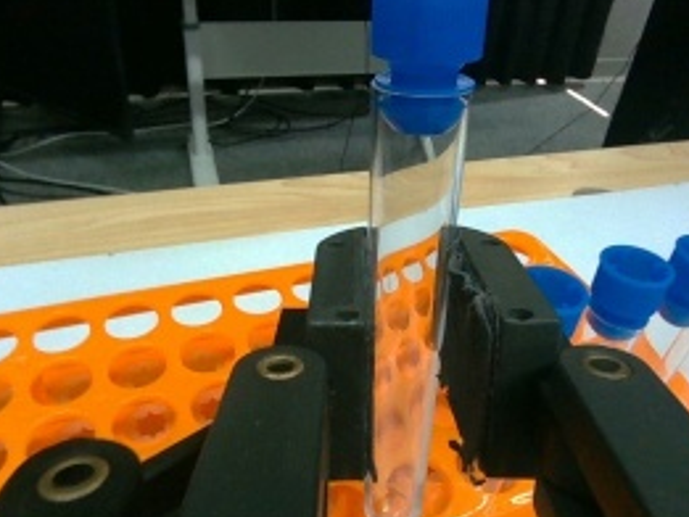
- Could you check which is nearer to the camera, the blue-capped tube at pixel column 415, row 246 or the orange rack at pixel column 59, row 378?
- The blue-capped tube.
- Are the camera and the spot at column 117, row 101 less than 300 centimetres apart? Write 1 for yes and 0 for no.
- 1
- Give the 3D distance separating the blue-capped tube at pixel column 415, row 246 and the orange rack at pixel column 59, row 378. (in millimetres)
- 153 millimetres.
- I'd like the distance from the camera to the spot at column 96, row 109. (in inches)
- 60.1 inches.
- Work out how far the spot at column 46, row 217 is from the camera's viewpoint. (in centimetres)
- 36.5 centimetres.
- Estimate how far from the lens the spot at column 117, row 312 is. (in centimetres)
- 20.6 centimetres.
